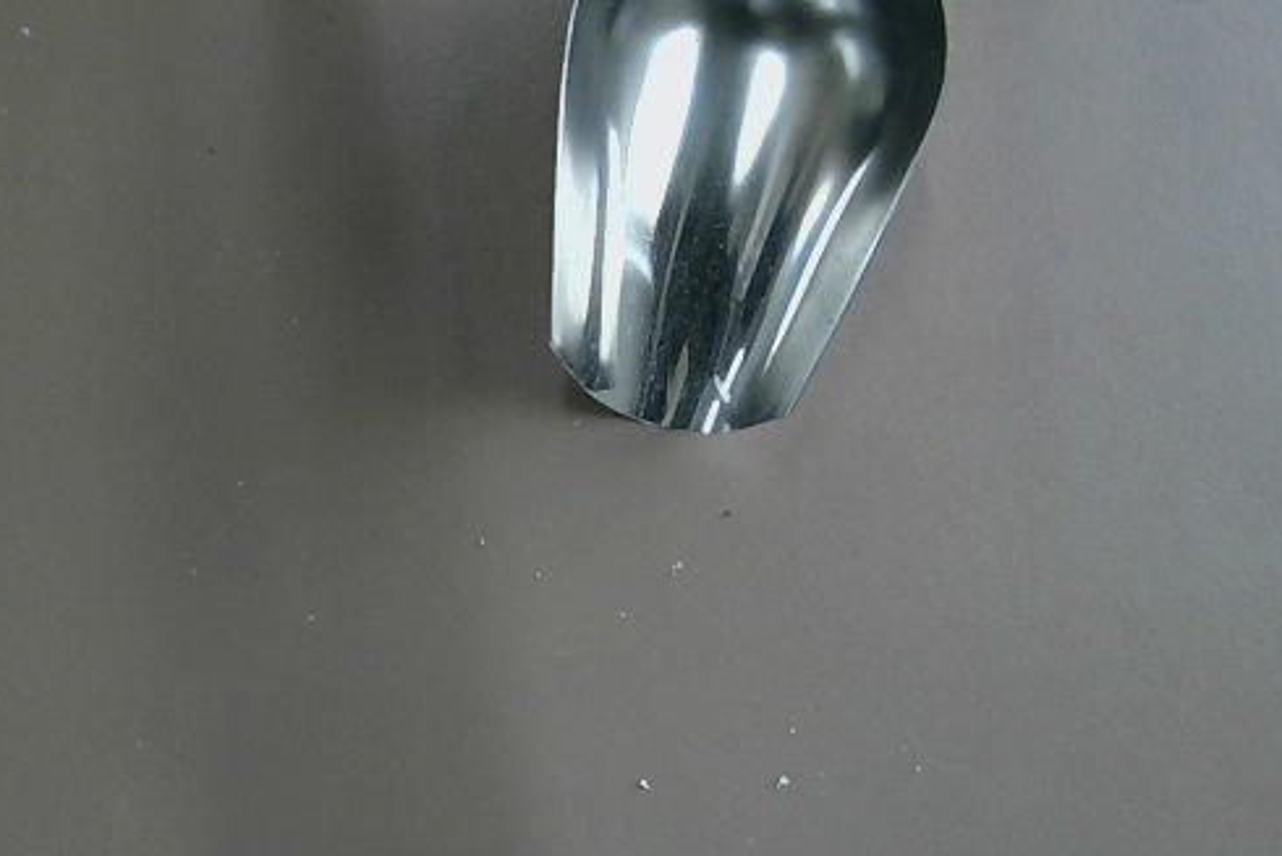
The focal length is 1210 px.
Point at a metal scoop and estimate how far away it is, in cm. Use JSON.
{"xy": [754, 53], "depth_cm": 31.9}
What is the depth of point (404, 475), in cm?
34.8
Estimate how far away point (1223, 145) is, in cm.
34.3
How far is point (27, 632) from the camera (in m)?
0.35
